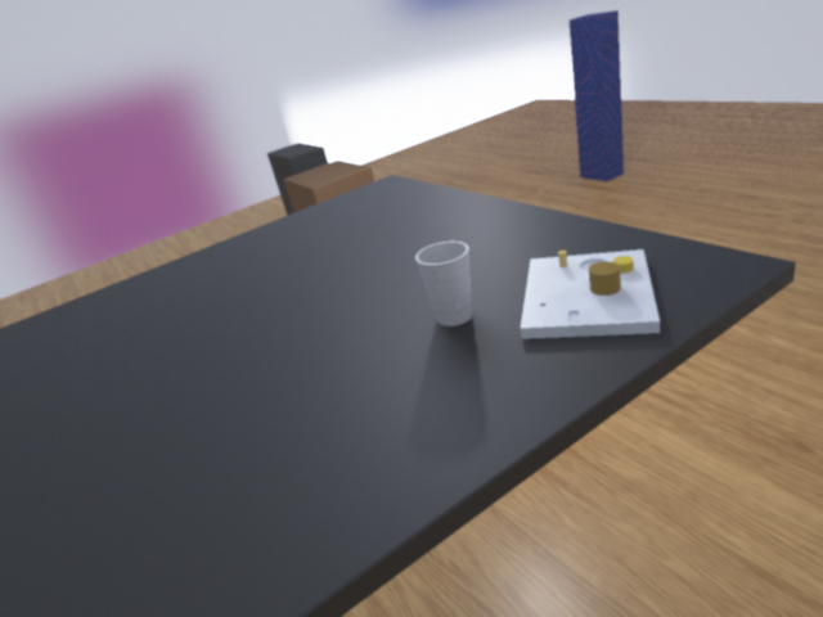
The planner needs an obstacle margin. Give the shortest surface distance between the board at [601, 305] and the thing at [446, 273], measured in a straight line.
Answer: About 0.07 meters.
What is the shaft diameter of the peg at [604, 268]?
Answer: About 0.04 meters.
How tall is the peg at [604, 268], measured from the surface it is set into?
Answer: About 0.03 meters.
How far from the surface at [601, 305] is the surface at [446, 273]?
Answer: About 0.19 meters.
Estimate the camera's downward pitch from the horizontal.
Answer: About 28 deg.
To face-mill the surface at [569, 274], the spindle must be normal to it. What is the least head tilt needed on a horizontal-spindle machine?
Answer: About 90 deg.
